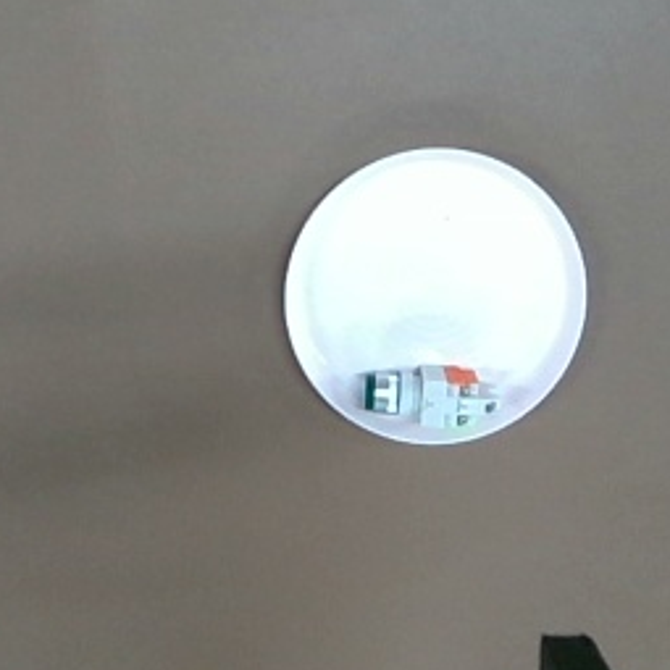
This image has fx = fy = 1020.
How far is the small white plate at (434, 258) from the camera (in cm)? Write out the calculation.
Physical size ≈ 18.5 cm
Opposite edges: (285, 296), (584, 296)
Size in the image = 584 - 285 = 299 px
Depth = focal length × physical size / size in the image = 1020 × 18.5 / 299 = 63.1 cm
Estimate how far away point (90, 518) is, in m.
0.672
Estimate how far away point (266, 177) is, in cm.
63.1
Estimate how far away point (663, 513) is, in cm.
66.4
